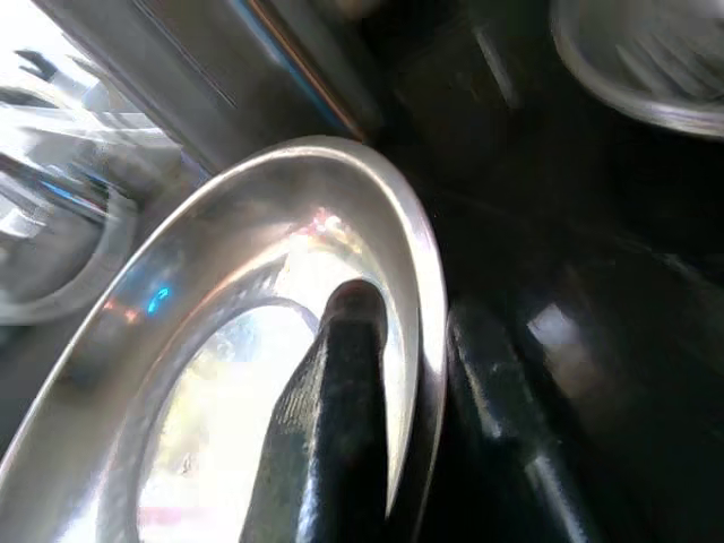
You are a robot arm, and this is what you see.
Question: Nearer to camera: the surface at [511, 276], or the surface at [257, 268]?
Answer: surface at [511, 276]

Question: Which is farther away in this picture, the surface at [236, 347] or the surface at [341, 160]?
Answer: surface at [236, 347]

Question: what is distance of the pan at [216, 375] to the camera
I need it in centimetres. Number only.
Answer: 18.0

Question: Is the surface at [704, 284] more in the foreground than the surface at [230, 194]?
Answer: Yes

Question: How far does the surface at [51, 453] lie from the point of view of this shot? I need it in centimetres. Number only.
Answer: 17.7

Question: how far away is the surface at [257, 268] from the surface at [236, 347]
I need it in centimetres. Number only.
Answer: 3.4

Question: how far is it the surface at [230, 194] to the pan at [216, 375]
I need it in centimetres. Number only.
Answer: 7.4

